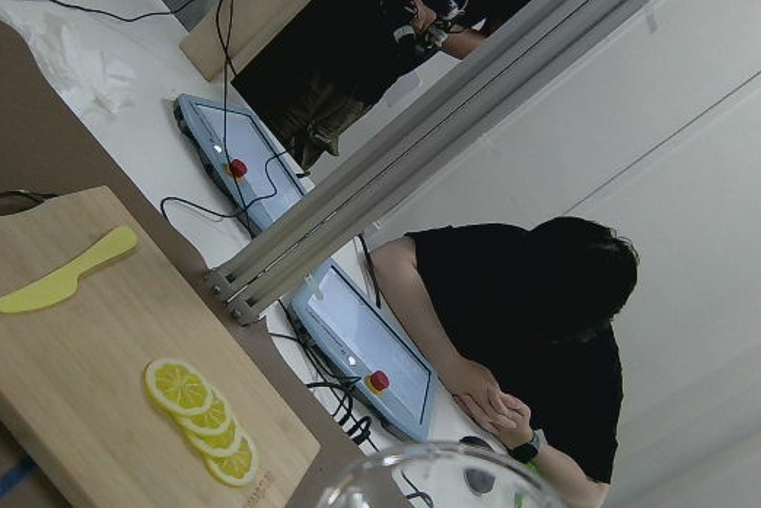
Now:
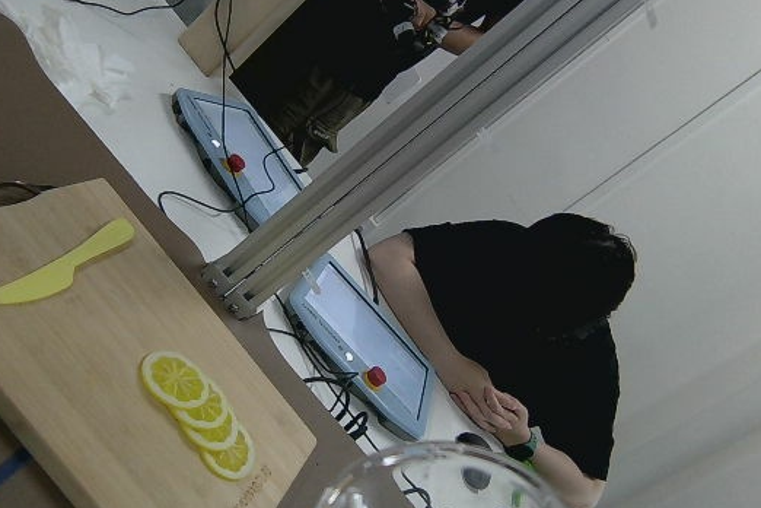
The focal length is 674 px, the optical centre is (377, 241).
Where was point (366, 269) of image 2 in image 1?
[368, 272]
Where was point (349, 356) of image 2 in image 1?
[351, 361]
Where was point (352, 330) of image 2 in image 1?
[354, 334]
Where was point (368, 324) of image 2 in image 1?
[370, 328]
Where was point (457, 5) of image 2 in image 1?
[457, 8]
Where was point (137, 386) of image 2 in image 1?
[141, 393]
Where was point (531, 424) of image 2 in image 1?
[533, 425]
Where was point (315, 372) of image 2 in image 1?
[318, 377]
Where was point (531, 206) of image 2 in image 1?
[533, 209]
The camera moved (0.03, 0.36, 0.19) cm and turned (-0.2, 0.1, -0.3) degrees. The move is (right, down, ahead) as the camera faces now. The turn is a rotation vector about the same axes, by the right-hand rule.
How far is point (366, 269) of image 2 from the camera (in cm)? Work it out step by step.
In image 1: (368, 272)
Lens distortion: small
With the camera's turn undone = (368, 272) rotated by (0.2, -0.1, 0.3) degrees = (367, 270)
Parallax in x = 367 - 366 = 1 px, too small to triangulate
Depth ≈ 130.8 cm
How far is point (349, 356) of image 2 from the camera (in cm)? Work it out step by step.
In image 1: (351, 361)
Lens distortion: small
With the camera's turn undone = (351, 361) rotated by (0.2, -0.1, 0.3) degrees = (349, 358)
Parallax in y = 358 - 356 = 2 px, too small to triangulate
Depth ≈ 100.1 cm
